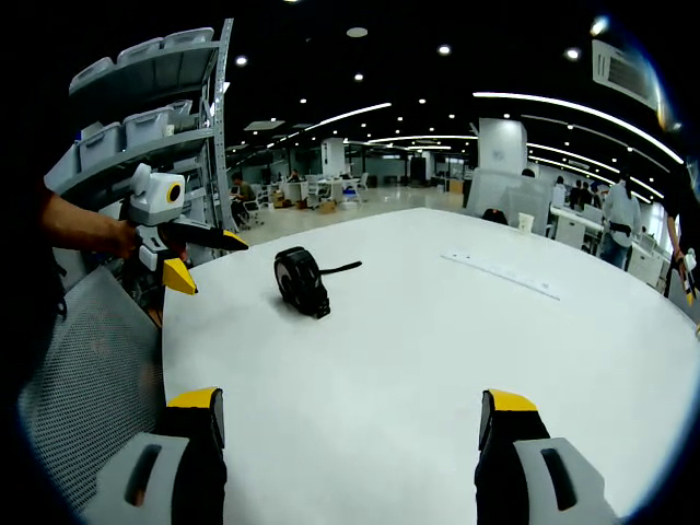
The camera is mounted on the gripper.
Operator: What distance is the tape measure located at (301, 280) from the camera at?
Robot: The depth is 305 millimetres.
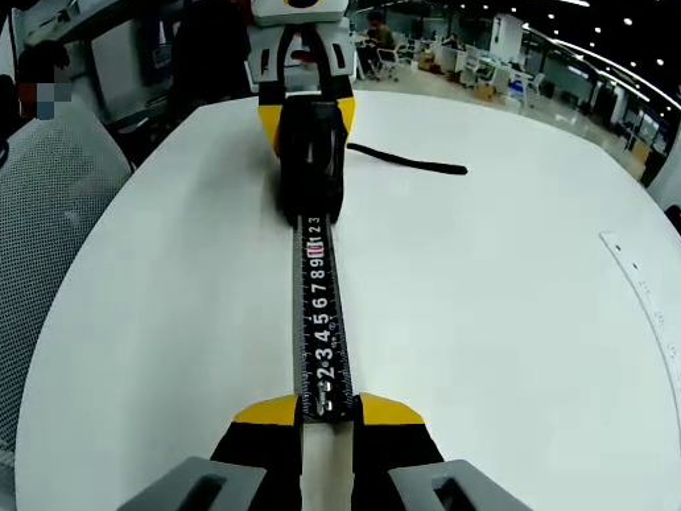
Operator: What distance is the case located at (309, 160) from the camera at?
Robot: The depth is 180 millimetres.
